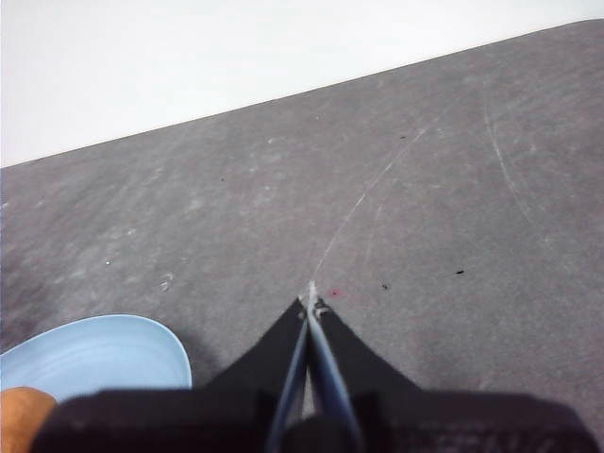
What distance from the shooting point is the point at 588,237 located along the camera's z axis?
0.296 m

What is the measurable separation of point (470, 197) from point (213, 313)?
235mm

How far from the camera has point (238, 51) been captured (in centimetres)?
72.8

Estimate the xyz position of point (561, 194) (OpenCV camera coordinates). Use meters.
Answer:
(0.200, -0.024, 0.340)

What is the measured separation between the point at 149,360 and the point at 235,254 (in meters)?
0.120

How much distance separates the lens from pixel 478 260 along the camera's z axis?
0.994 ft

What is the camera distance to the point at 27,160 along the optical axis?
83.0 cm

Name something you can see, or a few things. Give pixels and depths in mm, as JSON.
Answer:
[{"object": "potato", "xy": [24, 415], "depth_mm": 214}]

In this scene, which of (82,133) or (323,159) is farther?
(82,133)

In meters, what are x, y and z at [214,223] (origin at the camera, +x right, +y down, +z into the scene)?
(-0.098, -0.002, 0.441)

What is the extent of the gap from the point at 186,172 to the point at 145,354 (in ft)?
1.069

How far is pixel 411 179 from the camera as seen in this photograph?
0.416m

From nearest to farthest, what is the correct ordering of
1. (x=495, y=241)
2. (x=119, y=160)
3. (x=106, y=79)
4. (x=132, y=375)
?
(x=132, y=375) → (x=495, y=241) → (x=119, y=160) → (x=106, y=79)

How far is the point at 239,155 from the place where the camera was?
58.0cm

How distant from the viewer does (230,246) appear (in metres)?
0.398

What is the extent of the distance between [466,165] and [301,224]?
0.170 metres

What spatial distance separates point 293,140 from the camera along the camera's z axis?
1.895ft

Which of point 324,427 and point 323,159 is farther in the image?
point 323,159
